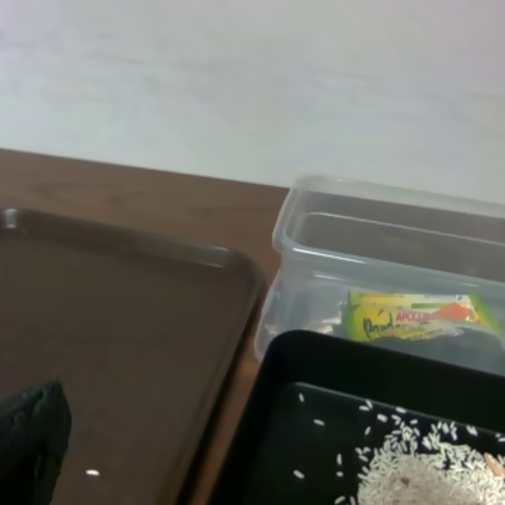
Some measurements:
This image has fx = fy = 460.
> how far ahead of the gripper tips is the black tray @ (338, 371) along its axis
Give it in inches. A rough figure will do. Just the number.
7
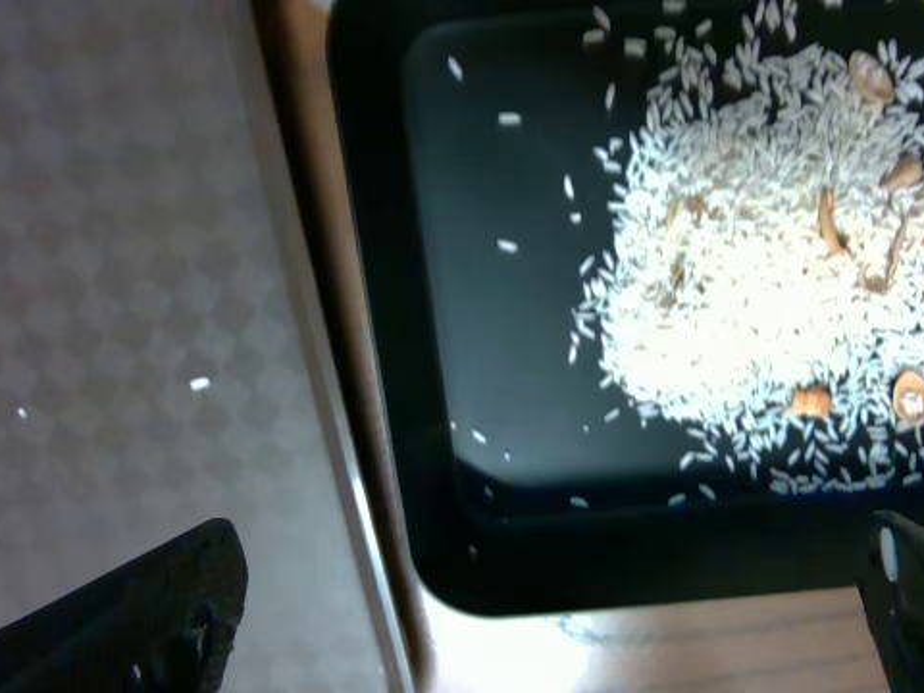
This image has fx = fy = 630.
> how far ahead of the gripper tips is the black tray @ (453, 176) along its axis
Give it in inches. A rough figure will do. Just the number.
5
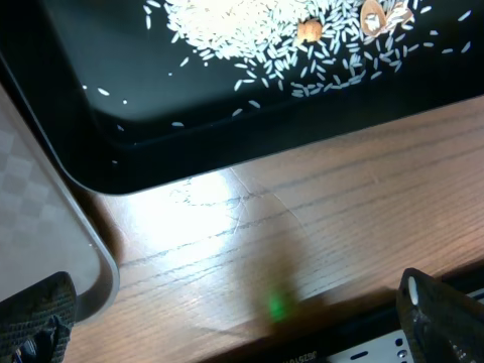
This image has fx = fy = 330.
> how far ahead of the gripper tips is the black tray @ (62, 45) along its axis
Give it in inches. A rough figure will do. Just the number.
4
